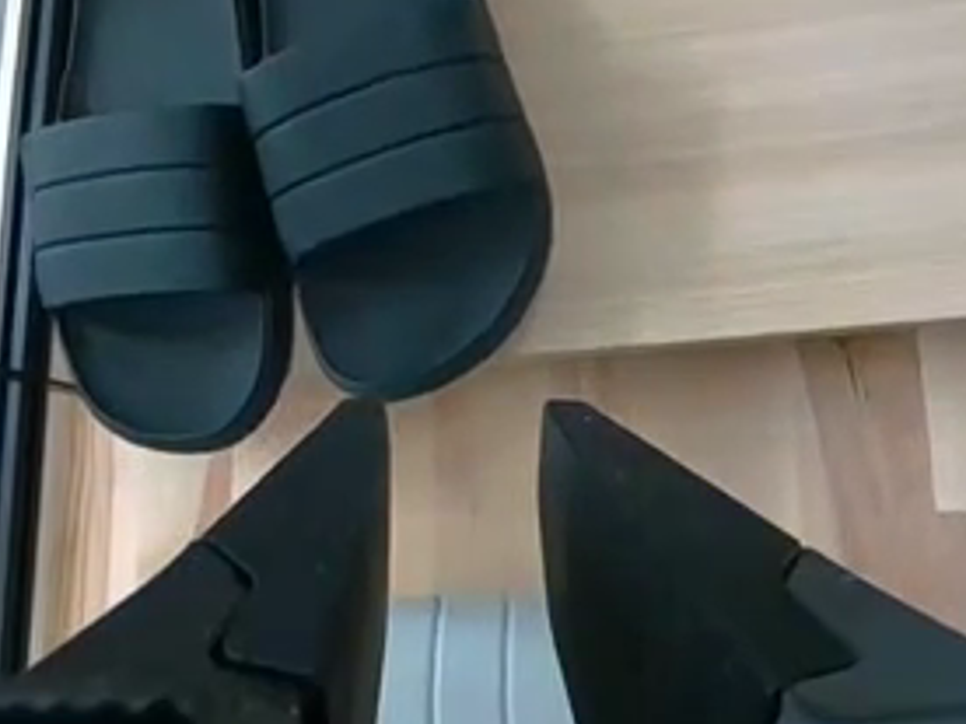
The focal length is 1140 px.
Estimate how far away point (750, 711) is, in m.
0.061
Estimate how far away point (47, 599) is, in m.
0.496
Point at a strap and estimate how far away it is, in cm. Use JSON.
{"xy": [148, 229], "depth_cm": 40.5}
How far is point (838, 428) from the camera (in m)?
0.405
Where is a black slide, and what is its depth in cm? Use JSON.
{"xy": [407, 183], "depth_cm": 38.1}
